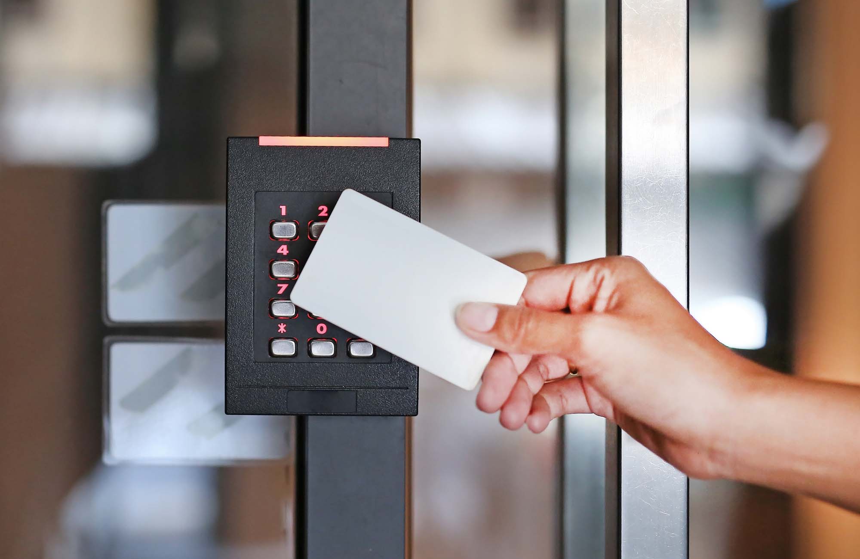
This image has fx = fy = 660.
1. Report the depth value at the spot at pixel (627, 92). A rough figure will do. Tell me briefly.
The spot at pixel (627, 92) appears at a camera distance of 13 inches.
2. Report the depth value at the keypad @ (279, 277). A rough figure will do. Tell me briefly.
The keypad @ (279, 277) appears at a camera distance of 11 inches.
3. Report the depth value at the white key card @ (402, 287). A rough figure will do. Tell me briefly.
The white key card @ (402, 287) appears at a camera distance of 11 inches.
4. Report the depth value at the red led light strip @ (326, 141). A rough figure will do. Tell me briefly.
The red led light strip @ (326, 141) appears at a camera distance of 11 inches.
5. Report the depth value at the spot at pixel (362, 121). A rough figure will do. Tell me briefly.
The spot at pixel (362, 121) appears at a camera distance of 13 inches.
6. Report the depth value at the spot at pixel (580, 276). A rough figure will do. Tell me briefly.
The spot at pixel (580, 276) appears at a camera distance of 13 inches.
